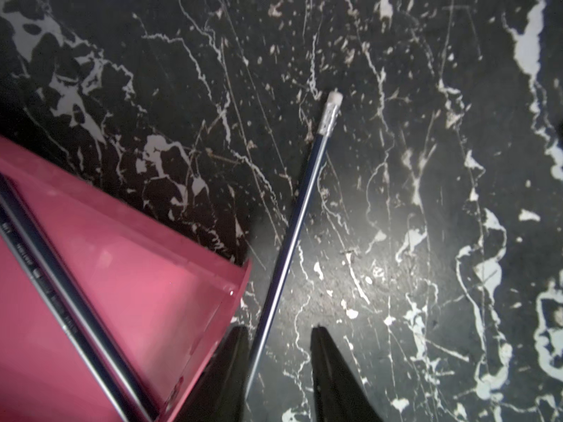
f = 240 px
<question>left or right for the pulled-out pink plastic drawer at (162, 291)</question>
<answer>left</answer>
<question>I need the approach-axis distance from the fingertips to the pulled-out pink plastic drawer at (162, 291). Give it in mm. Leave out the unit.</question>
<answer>44</answer>
